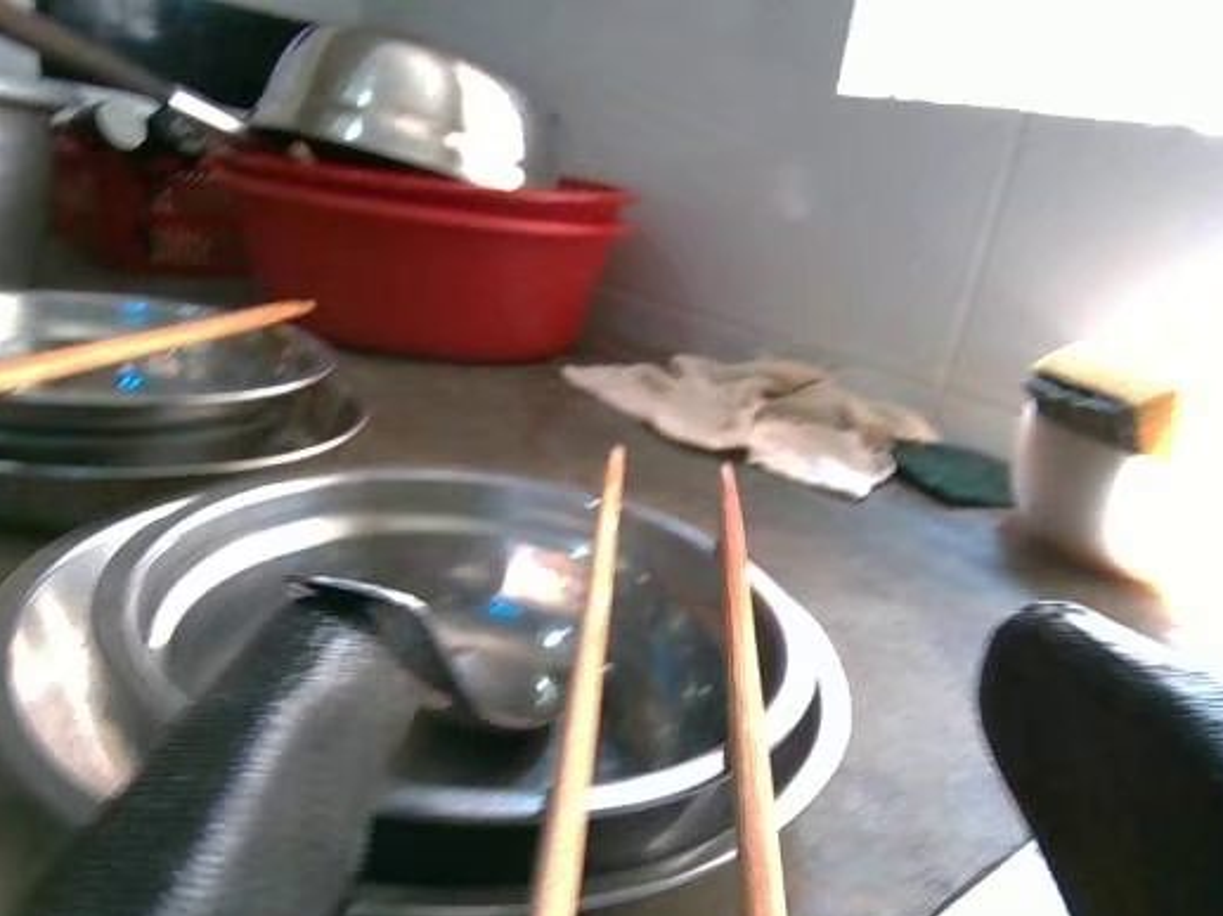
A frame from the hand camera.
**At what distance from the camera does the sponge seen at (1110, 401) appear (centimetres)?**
~39.2 centimetres

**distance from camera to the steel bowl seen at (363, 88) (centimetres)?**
~58.7 centimetres

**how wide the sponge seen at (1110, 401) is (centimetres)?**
~3.2 centimetres

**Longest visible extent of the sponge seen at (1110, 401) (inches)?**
~2.5 inches

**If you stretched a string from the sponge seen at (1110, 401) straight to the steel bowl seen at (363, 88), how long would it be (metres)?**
~0.462 metres

